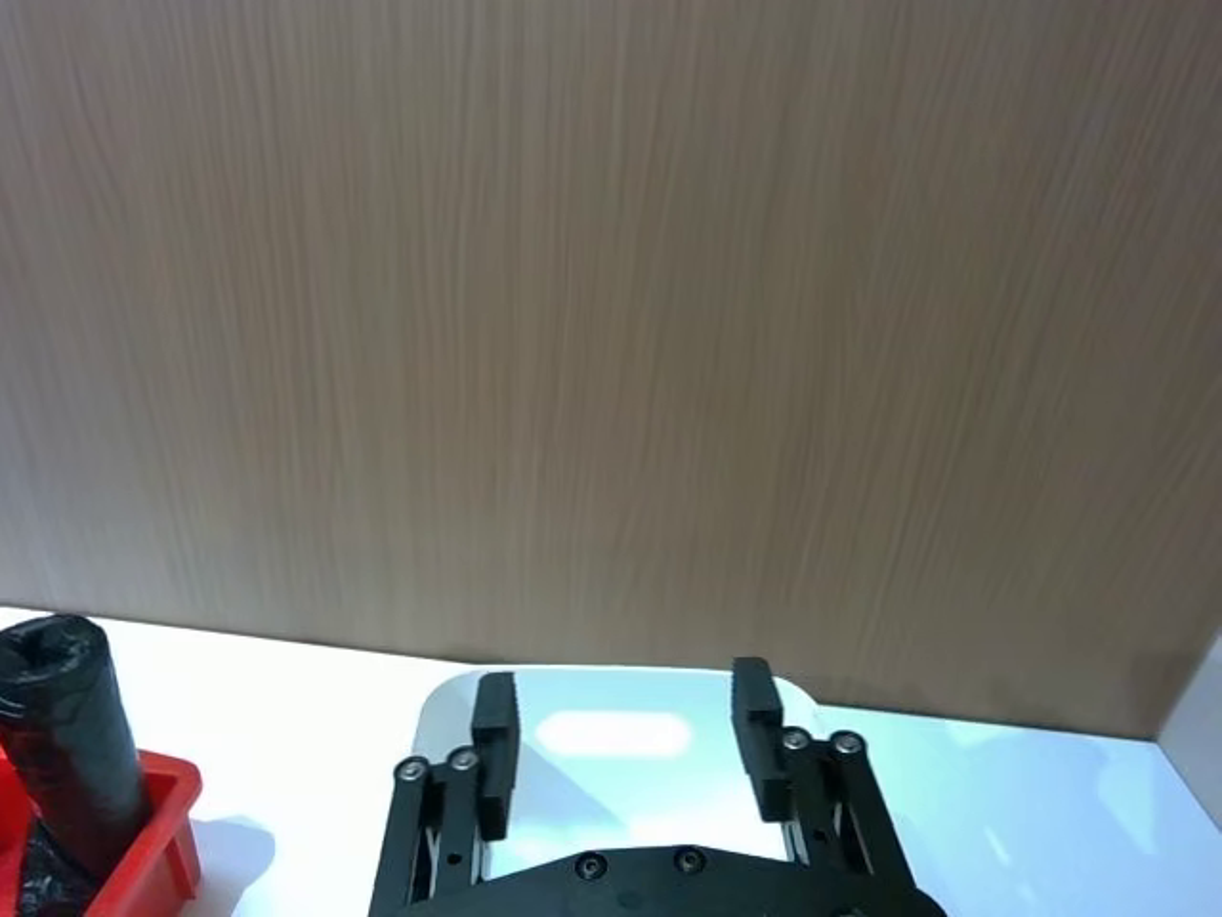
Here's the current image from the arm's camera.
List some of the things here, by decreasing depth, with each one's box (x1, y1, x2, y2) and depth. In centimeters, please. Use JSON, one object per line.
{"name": "white plastic tray", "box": [412, 667, 823, 879], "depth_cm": 39.7}
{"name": "red plastic bin", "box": [0, 753, 202, 917], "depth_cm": 34.4}
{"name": "black plastic bag roll", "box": [0, 615, 151, 917], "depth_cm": 28.9}

